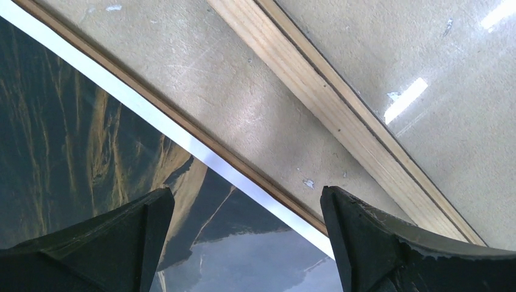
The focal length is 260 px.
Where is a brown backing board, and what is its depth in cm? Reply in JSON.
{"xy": [257, 18], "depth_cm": 13.0}
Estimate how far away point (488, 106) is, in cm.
13.0
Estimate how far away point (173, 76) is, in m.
0.152
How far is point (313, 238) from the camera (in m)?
0.184
